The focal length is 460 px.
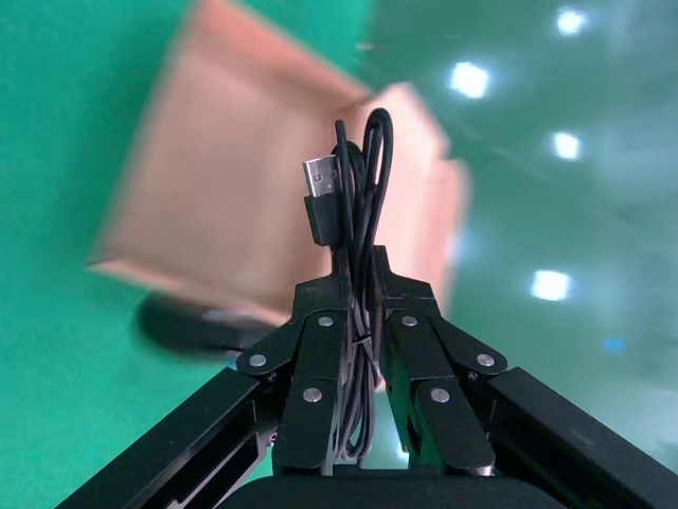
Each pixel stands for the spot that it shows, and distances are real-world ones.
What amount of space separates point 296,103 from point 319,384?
411 millimetres

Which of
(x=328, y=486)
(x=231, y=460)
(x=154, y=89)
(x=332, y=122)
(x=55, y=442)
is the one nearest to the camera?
(x=328, y=486)

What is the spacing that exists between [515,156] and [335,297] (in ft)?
2.03

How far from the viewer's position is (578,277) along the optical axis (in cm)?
76.7

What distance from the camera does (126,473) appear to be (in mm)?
71

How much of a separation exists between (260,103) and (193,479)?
0.41 m

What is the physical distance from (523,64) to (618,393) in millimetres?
597

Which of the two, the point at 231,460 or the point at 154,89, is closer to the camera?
the point at 231,460

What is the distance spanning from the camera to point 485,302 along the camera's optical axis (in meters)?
0.62

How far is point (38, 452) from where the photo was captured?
1.055 feet

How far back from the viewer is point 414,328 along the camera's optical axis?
4.43 inches

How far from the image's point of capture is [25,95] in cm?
32.9

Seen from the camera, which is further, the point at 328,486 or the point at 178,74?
the point at 178,74

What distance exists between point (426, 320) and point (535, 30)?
2.485 feet

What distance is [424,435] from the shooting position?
0.273 feet

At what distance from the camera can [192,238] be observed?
395mm

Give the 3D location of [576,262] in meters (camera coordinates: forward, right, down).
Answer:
(0.763, 0.391, 0.013)

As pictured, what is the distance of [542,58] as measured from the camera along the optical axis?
0.73 m

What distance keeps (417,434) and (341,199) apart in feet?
0.28

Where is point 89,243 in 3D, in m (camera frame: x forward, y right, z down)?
(0.348, -0.190, -0.008)

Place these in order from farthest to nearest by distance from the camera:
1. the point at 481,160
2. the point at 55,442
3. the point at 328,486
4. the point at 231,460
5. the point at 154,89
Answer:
the point at 481,160 > the point at 154,89 > the point at 55,442 > the point at 231,460 > the point at 328,486

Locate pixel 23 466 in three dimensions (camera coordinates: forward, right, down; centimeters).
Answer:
(31.6, -22.1, 14.8)

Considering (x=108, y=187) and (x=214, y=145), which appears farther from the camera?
(x=214, y=145)
